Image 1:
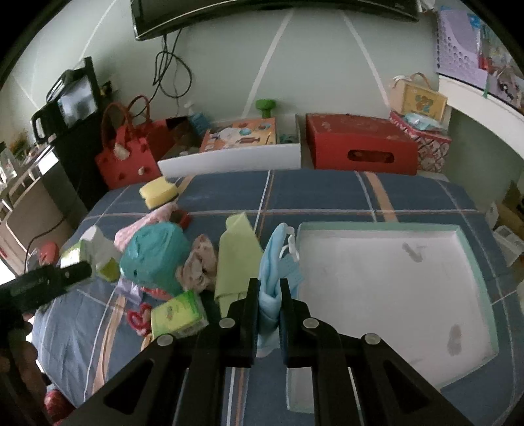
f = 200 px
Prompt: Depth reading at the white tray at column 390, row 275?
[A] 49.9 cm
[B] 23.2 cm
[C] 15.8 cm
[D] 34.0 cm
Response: B

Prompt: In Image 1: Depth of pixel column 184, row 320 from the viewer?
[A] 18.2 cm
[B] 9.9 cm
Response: A

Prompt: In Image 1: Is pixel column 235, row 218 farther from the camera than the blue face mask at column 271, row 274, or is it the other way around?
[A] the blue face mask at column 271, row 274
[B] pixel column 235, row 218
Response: B

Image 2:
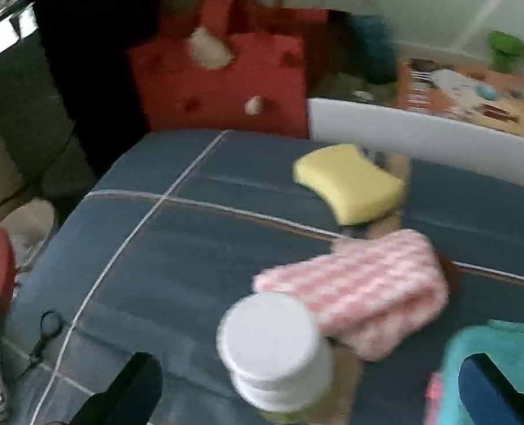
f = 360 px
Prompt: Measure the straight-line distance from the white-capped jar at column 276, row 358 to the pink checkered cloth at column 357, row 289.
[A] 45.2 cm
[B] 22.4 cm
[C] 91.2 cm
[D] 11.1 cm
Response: D

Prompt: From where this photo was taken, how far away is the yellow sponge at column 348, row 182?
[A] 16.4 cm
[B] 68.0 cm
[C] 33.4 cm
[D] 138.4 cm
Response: C

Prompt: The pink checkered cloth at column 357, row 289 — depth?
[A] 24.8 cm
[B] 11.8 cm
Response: A

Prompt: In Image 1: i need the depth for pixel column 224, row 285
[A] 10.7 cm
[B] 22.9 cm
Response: B

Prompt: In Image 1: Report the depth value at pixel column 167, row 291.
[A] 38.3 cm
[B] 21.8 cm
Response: B

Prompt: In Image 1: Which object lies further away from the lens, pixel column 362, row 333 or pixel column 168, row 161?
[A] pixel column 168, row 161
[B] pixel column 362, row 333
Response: A

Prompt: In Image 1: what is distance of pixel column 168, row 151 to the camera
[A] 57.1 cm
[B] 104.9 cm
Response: A

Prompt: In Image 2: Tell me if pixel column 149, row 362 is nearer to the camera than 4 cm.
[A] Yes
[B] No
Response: B

